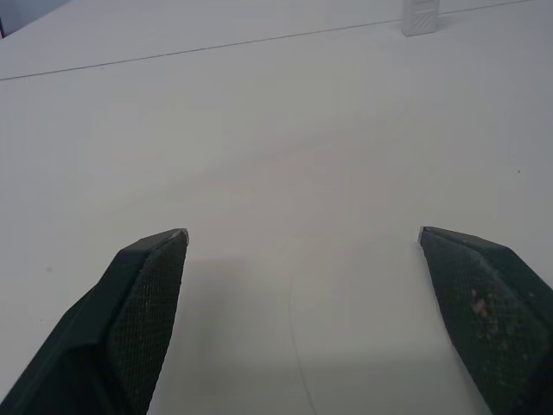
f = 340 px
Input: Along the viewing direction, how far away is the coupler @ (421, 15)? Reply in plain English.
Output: It's 221 mm away.
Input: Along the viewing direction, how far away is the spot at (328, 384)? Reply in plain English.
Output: It's 85 mm away.
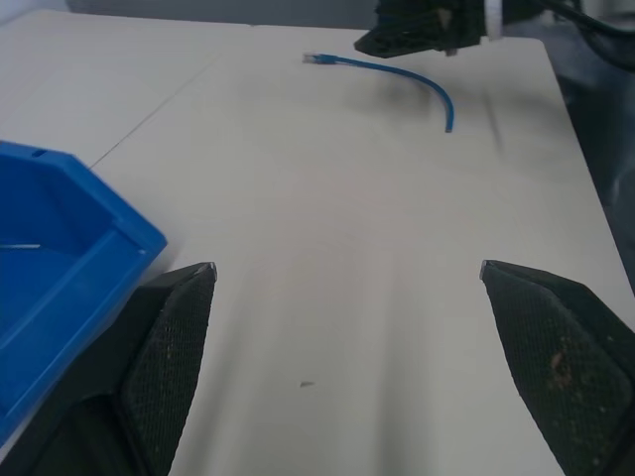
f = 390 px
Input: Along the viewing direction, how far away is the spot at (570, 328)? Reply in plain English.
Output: It's 67 mm away.
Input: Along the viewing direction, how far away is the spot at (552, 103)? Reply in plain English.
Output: It's 368 mm away.
